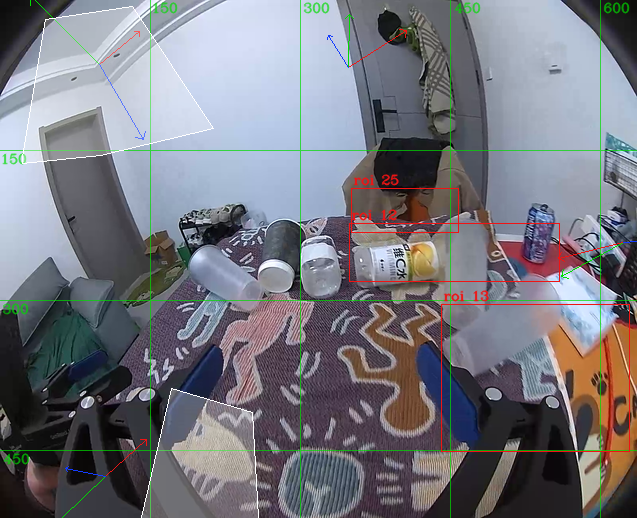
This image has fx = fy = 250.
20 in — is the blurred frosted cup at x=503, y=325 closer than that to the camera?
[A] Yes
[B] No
A
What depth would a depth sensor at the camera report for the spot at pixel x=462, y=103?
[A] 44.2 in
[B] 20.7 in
A
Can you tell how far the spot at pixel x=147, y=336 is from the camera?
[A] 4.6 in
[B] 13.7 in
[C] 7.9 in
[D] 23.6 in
B
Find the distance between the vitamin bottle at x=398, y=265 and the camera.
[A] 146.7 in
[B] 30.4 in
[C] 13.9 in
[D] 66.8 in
C
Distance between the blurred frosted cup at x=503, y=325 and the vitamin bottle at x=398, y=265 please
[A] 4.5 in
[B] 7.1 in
B
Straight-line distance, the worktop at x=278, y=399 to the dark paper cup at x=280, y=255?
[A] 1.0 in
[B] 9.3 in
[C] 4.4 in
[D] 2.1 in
B
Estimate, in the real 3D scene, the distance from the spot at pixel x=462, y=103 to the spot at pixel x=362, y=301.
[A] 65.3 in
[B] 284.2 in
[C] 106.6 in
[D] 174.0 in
A
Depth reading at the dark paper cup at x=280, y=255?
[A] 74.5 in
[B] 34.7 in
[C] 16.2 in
C
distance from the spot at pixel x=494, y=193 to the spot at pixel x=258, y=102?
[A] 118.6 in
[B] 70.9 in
B
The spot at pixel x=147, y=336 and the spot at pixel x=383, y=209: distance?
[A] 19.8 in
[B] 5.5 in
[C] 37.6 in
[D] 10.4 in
C
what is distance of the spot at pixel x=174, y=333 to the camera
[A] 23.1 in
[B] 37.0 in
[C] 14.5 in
C
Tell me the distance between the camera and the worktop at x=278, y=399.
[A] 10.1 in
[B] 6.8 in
A
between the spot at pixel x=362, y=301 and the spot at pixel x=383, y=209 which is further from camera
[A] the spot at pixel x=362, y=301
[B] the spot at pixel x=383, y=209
B
